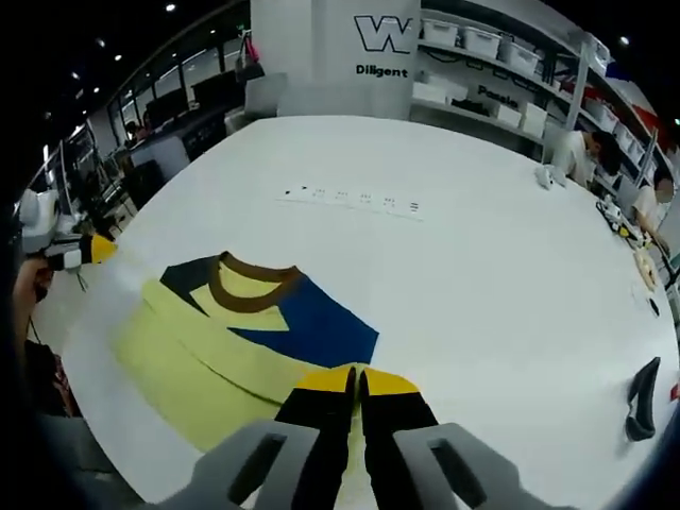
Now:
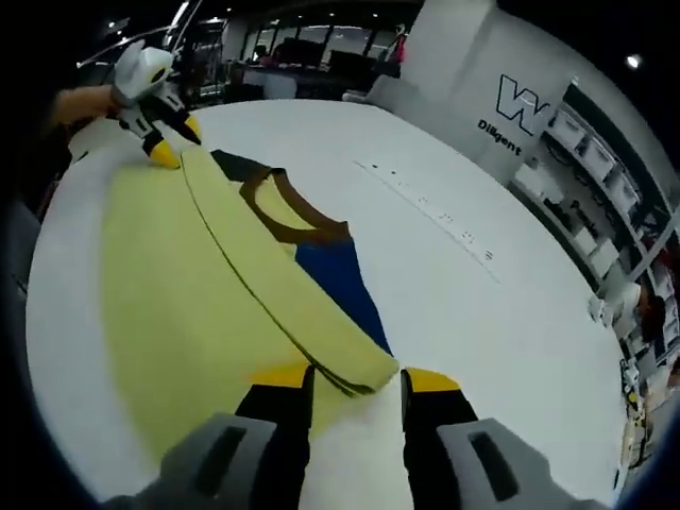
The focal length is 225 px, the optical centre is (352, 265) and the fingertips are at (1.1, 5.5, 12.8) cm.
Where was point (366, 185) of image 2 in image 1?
[290, 215]
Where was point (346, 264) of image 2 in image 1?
[313, 295]
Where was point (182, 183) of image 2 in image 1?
[162, 326]
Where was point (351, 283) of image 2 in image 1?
[324, 306]
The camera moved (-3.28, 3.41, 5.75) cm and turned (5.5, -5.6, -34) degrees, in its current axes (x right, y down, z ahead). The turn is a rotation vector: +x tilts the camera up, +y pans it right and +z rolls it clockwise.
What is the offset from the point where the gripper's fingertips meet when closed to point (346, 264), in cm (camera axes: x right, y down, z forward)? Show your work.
In image 1: (313, 295)
Lens distortion: small
With the camera's turn undone = (313, 295) rotated by (-5.5, 5.6, 34) degrees = (318, 295)
Parallax in y = 295 − 264 = 31 px
Pixels from centre = 295 − 265 = 30 px
Depth = (focal length × move down − pixels from centre × move ahead) ÷ parallax = (225 × 3.41 − 30 × 5.75) ÷ 31 = (767.25 − 172.5) ÷ 31 = 594.75 ÷ 31 = 19.2 cm
Right of the camera = (x − centre x) × depth ÷ focal length = (346 − 352) × 19.2 ÷ 225 = -0.5 cm
Down from the camera = (y − centre y) × depth ÷ focal length = (264 − 265) × 19.2 ÷ 225 = -0.1 cm
From the fingertips = (right, down, depth) − fingertips = (-0.5, -0.1, 19.2) − (1.1, 5.5, 12.8) = (-1.6, -5.6, 6.4) cm
Between the fingers? no
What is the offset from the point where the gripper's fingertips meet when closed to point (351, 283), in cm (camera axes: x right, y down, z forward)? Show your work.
In image 1: (324, 306)
Lens distortion: small
With the camera's turn undone = (324, 306) rotated by (-5.5, 5.6, 34) degrees = (320, 310)
Parallax in x = 320 − 351 = -31 px
Pixels from centre = 320 − 352 = -32 px
Depth = (focal length × move right − pixels from centre × move ahead) ÷ parallax = (225 × (-3.28) − (-32) × 5.75) ÷ (-31) = (-738 − (-184)) ÷ (-31) = -554 ÷ (-31) = 17.9 cm
Right of the camera = (x − centre x) × depth ÷ focal length = (351 − 352) × 17.9 ÷ 225 = -0.1 cm
Down from the camera = (y − centre y) × depth ÷ focal length = (283 − 265) × 17.9 ÷ 225 = 1.4 cm
From the fingertips = (right, down, depth) − fingertips = (-0.1, 1.4, 17.9) − (1.1, 5.5, 12.8) = (-1.2, -4.1, 5.1) cm
Between the fingers? no
